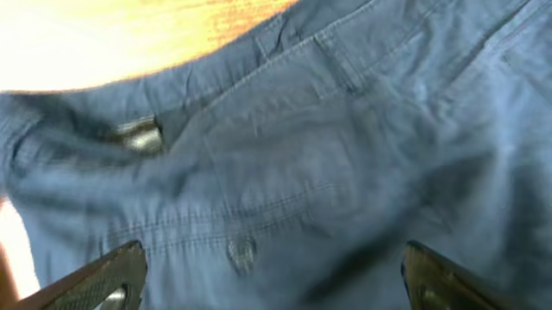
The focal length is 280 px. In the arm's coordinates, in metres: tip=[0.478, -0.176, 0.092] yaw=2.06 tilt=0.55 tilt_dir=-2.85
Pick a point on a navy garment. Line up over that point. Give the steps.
Navy garment: at (355, 128)
Where the gripper would land: (257, 215)
Gap right in the image ≈ 0.072 m
Gap up in the image ≈ 0.063 m
Image right, in the arm's axes = (cos(yaw), sin(yaw)) = (cos(2.06), sin(2.06)) = (-0.470, 0.883)
Image up, in the arm's axes = (-sin(yaw), cos(yaw)) = (-0.883, -0.470)
Move = gap right × image right + gap up × image up = 0.072 × (-0.470, 0.883) + 0.063 × (-0.883, -0.470) = (-0.089, 0.034) m
New position = tip + move = (0.478, -0.176) + (-0.089, 0.034) = (0.389, -0.142) m
Length of the move = √((-0.089)² + 0.034²) = 0.095 m
Lined up to begin with (within 0.02 m)? 0.095 ≥ 0.02, so no
